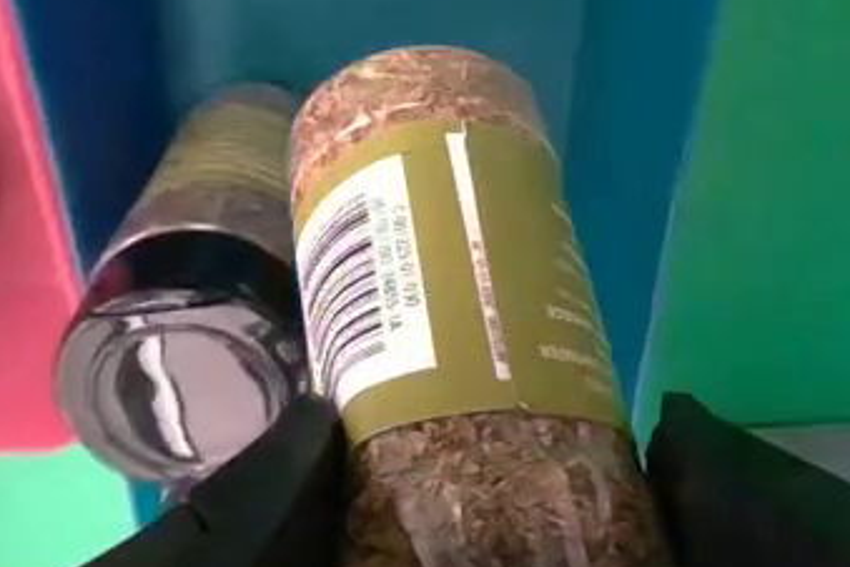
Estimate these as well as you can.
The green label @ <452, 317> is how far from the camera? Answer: 0.097 metres.
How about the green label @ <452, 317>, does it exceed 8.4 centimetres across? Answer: No.
